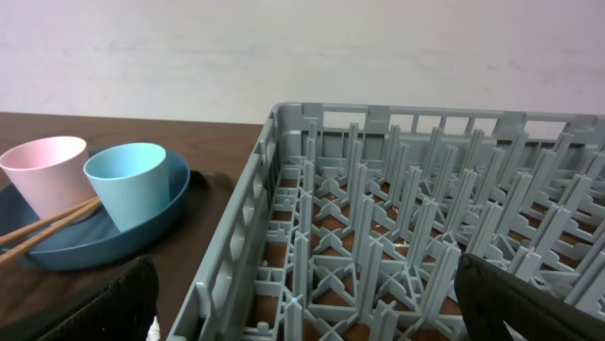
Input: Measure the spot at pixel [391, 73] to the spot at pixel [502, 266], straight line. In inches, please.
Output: Around 14.4in, point to point.
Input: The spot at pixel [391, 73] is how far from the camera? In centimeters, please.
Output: Depth: 54.2cm.
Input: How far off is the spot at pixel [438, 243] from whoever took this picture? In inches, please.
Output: 12.0in from the camera.
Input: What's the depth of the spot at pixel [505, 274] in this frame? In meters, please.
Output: About 0.077m from the camera.
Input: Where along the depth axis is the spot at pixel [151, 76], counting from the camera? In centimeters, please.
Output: 59.2cm from the camera.
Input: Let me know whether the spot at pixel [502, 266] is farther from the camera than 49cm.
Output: No.
